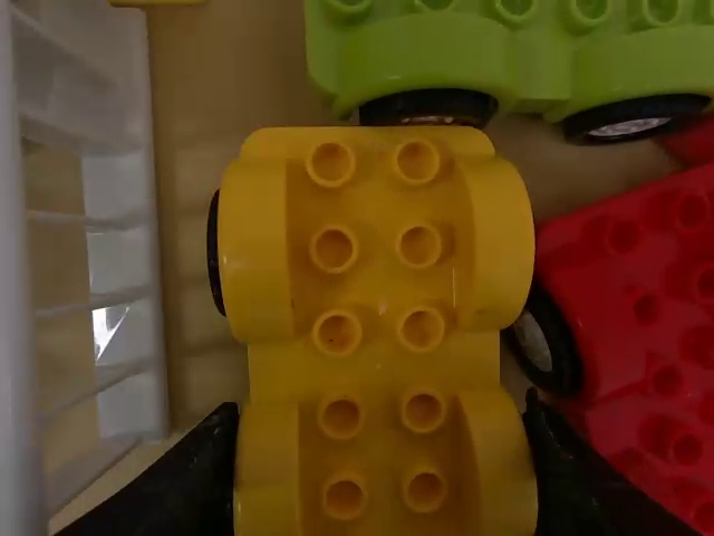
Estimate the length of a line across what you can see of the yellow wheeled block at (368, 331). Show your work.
Physical size ≈ 4.5 cm
Edge pixels: (233, 333), (496, 330)
Apparent size = √((496 - 233)² + (333 - 330)²) = 263 px
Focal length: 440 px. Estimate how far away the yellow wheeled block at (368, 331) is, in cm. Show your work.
Depth = focal length · physical size / apparent size = 440 · 4.5 / 263 = 7.5 cm
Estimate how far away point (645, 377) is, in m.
0.088
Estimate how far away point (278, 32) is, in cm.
10.2
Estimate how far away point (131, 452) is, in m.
0.102
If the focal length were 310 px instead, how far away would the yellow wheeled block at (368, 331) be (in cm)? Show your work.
Depth = focal length · physical size / apparent size = 310 · 4.5 / 263 = 5.3 cm
